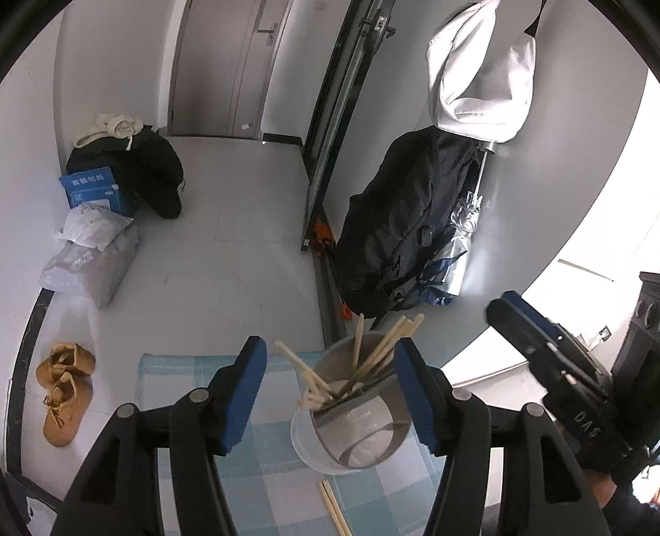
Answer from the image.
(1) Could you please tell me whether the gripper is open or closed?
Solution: It is open.
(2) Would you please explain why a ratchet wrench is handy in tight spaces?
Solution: It can turn a fastener with short back-and-forth strokes, without being lifted off and repositioned each time.
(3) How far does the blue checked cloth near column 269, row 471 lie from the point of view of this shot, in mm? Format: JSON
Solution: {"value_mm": 249}
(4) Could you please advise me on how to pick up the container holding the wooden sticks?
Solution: Grip it gently by its sides and keep it upright so the sticks don't spill out.
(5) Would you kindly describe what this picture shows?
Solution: A robotic gripper is positioned over a grey container of wooden sticks on a checked cloth, in a hallway with shoes, bags and a door in the background.
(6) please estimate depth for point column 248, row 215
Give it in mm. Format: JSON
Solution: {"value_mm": 1309}
